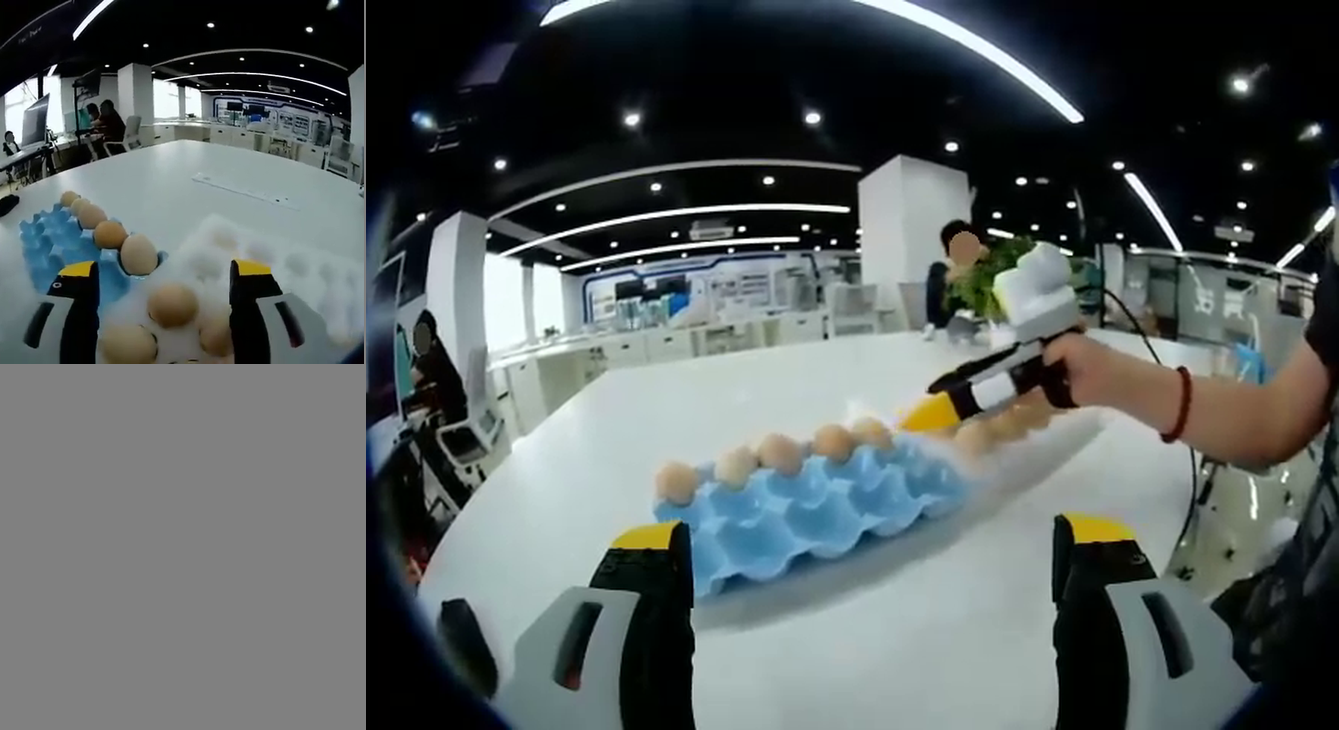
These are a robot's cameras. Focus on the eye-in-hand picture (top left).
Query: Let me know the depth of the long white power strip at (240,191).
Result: 38.8 cm
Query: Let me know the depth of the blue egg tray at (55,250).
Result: 13.2 cm
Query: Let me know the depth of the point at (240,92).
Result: 636.5 cm
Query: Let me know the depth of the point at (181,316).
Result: 8.9 cm
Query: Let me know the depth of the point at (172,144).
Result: 94.6 cm
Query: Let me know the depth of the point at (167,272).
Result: 13.9 cm
